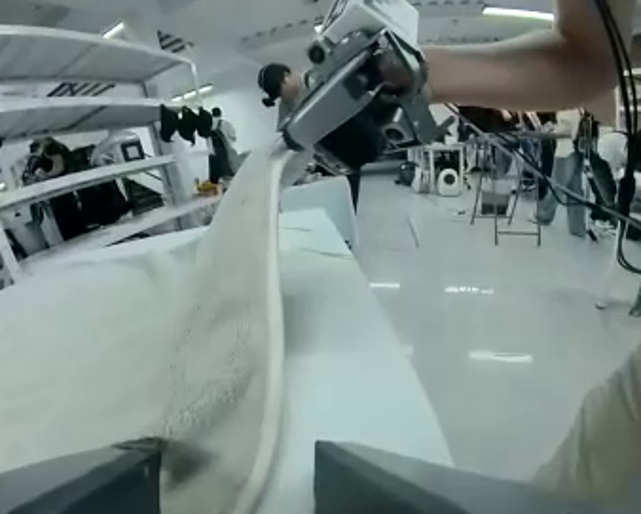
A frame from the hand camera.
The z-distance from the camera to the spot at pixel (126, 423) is 11.1 centimetres.
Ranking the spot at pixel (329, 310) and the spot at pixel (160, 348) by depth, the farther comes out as the spot at pixel (329, 310).
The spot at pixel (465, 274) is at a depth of 220.3 centimetres.
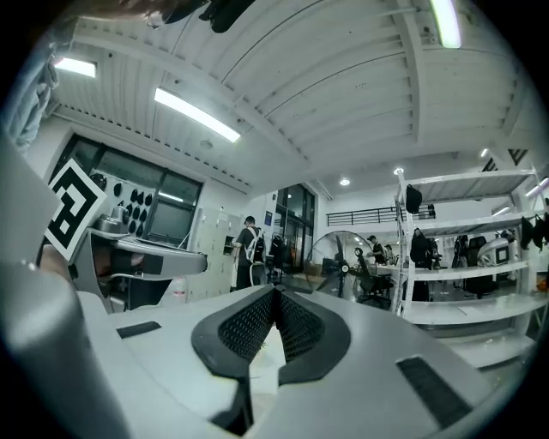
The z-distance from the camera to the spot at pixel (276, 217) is 484.2 centimetres.
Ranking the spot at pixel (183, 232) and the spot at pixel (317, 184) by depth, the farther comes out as the spot at pixel (317, 184).
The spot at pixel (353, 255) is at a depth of 120.5 centimetres.
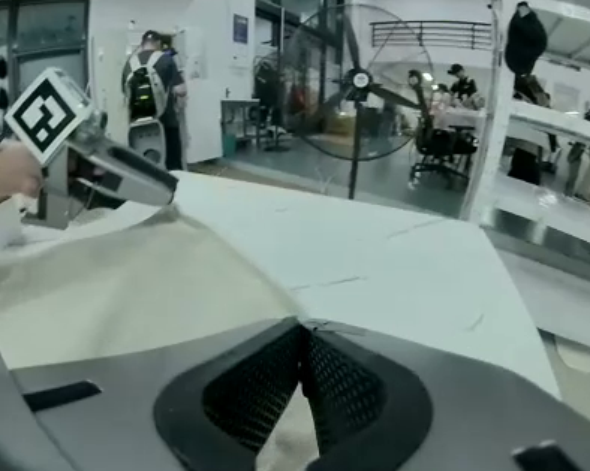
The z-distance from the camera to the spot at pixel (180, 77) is 152.6 centimetres.
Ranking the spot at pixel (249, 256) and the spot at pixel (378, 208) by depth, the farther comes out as the spot at pixel (378, 208).
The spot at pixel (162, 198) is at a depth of 24.0 centimetres.
